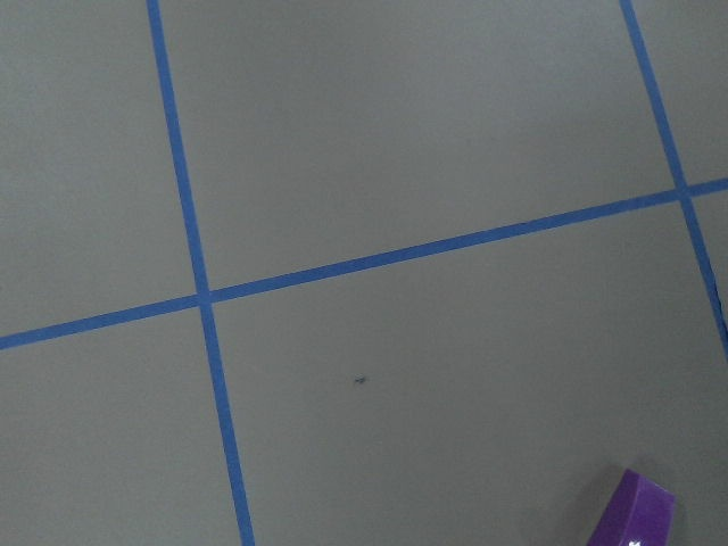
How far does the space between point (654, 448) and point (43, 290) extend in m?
0.498

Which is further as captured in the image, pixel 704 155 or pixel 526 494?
pixel 704 155

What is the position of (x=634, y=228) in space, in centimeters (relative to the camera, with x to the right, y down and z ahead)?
(22.0, -3.9, 43.2)

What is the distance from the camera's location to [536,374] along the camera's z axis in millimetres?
418

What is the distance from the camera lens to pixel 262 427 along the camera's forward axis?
412 mm

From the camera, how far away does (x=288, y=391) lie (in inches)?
16.33

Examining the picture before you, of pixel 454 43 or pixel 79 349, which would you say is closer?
pixel 79 349

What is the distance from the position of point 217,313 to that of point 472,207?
0.729ft

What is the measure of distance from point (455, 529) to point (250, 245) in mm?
273

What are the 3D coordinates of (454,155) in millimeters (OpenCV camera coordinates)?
(74, -100, 437)

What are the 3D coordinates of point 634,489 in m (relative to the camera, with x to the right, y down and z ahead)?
(0.197, 0.156, 0.385)

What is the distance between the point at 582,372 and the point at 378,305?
0.170 meters

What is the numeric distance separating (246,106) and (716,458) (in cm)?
47.0

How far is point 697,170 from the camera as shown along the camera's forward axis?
43.8 cm

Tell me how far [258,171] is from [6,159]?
208 millimetres

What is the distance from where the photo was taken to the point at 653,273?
1.403 ft

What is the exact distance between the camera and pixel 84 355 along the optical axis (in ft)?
1.366

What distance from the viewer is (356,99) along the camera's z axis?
0.442m

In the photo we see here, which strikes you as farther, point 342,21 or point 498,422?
point 342,21

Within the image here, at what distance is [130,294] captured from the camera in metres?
0.422

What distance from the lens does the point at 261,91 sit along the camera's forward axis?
442mm
